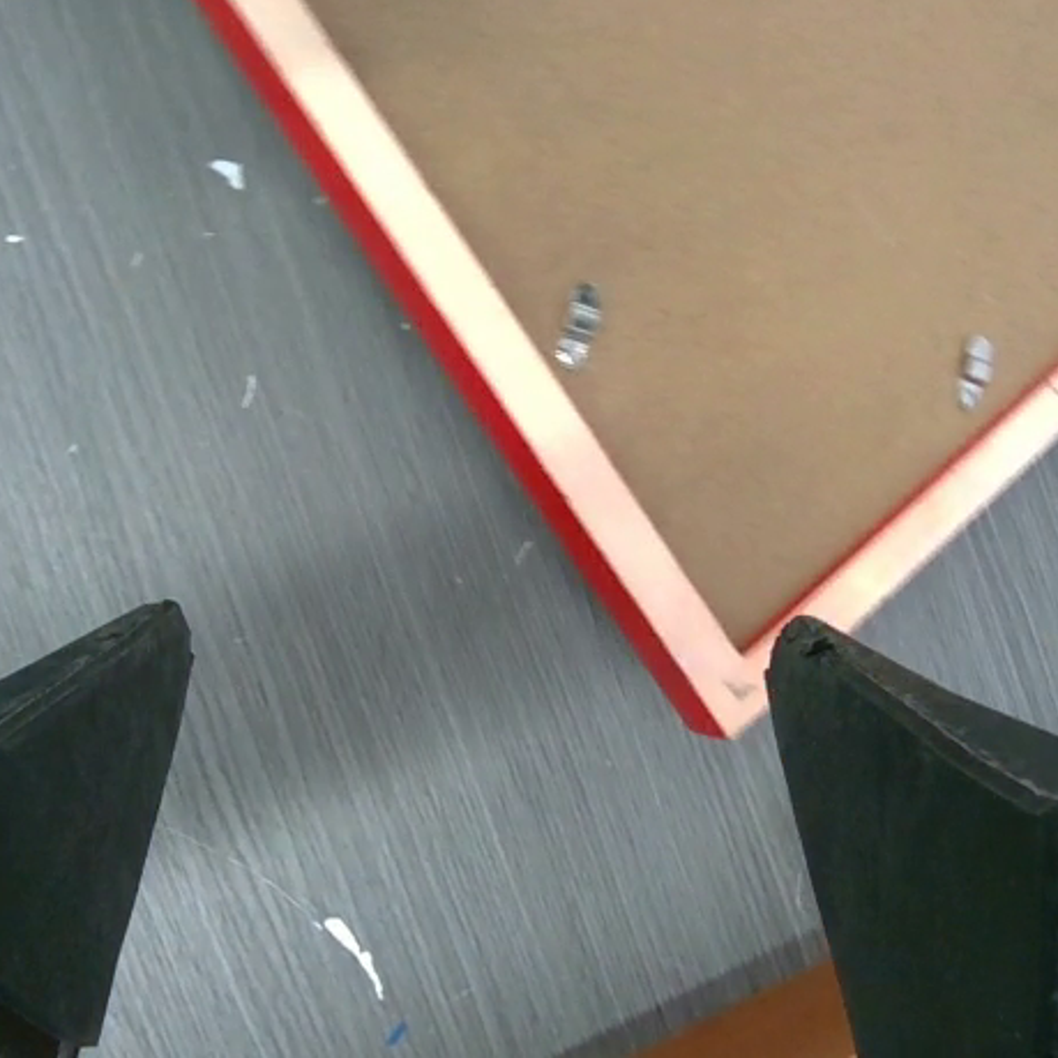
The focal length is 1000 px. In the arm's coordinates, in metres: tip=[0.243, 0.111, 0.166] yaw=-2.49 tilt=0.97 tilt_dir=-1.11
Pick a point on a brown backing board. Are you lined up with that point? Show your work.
Brown backing board: pixel (867, 157)
Spot straight below the gripper: (343, 611)
Offset right in the picture ≈ 0.161 m
Offset up in the picture ≈ 0.144 m
Picture right, in the arm's axes = (cos(yaw), sin(yaw)) = (cos(-2.49), sin(-2.49)) = (-0.795, -0.606)
Picture up, in the arm's axes = (-sin(yaw), cos(yaw)) = (0.606, -0.795)
Move = offset right × picture right + offset up × picture up = 0.161 × (-0.795, -0.606) + 0.144 × (0.606, -0.795) = (-0.041, -0.212) m
Goal = tip + move = (0.243, 0.111) + (-0.041, -0.212) = (0.202, -0.101) m
Distance to move = √((-0.041)² + (-0.212)²) = 0.216 m
Lined up (within 0.02 m)? 0.216 ≥ 0.02, so no
